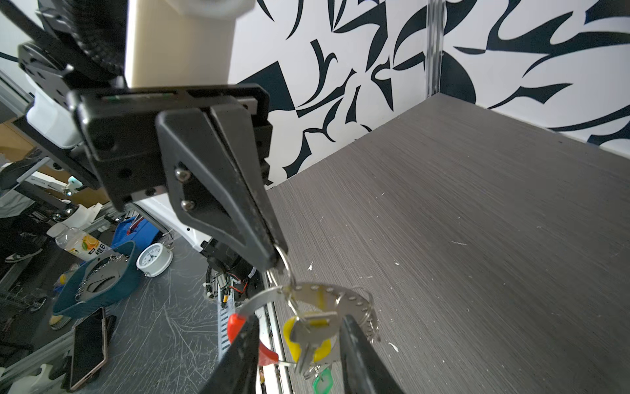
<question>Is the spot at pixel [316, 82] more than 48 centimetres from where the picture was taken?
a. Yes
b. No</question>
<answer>a</answer>
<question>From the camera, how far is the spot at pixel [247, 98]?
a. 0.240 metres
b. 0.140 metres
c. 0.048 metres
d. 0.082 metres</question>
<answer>b</answer>
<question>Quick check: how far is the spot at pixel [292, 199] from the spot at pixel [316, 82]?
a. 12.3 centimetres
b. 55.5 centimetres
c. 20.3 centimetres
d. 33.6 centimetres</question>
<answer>d</answer>
